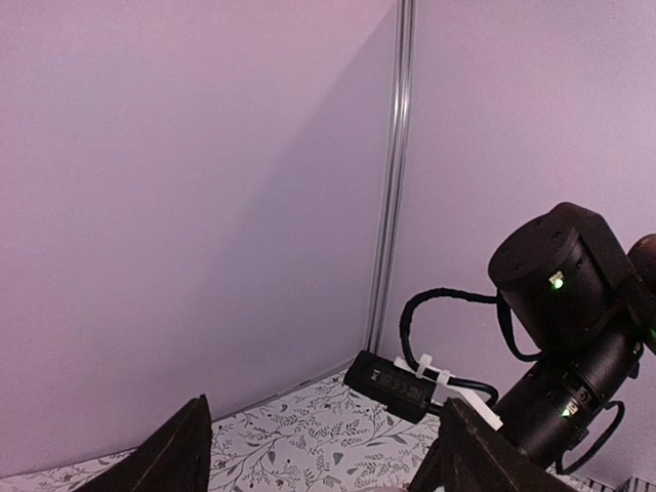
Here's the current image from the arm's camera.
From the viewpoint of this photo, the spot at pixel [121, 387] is 18.8 inches away.
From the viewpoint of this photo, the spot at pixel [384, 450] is 22.3 inches away.
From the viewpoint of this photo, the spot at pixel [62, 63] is 12.4 inches away.
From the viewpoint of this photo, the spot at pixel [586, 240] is 5.6 inches away.
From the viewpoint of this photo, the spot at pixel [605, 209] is 18.0 inches away.
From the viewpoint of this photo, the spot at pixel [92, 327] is 16.9 inches away.
